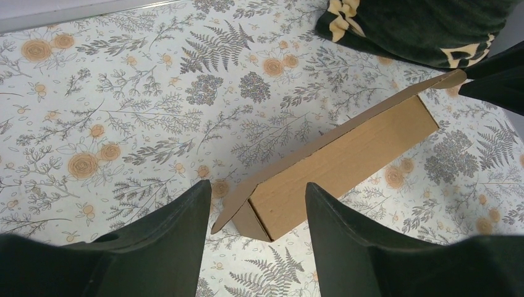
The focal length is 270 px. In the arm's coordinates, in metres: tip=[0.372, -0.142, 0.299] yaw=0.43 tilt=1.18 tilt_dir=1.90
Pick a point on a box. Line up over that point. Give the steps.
Box: at (352, 154)
Spot straight below the gripper: (216, 215)
Error right in the image ≈ 0.129 m
Error up in the image ≈ 0.055 m
Image right, in the arm's axes = (cos(yaw), sin(yaw)) = (cos(0.43), sin(0.43)) = (0.909, 0.417)
Image up, in the arm's axes = (-sin(yaw), cos(yaw)) = (-0.417, 0.909)
Move = error right · image right + error up · image up = 0.129 · (0.909, 0.417) + 0.055 · (-0.417, 0.909) = (0.094, 0.104) m
Target = tip + move = (0.372, -0.142) + (0.094, 0.104) = (0.466, -0.038) m
Distance to move = √(0.094² + 0.104²) = 0.140 m
Lined up before the move (within 0.02 m)? 0.140 ≥ 0.02, so no
